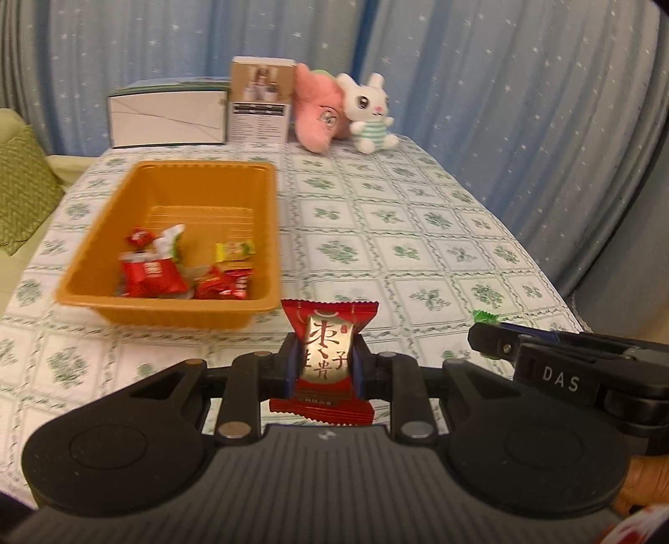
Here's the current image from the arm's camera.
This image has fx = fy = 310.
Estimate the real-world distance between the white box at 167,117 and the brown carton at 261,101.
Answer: 8.1 inches
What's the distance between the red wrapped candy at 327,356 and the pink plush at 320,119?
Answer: 24.2 inches
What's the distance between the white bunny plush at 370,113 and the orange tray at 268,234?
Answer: 18.3 inches
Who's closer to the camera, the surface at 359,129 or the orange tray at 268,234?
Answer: the orange tray at 268,234
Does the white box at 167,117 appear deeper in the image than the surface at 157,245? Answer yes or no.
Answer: yes
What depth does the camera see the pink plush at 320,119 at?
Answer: 25.1 inches
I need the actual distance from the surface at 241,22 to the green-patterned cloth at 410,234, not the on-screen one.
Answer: 31.9 inches
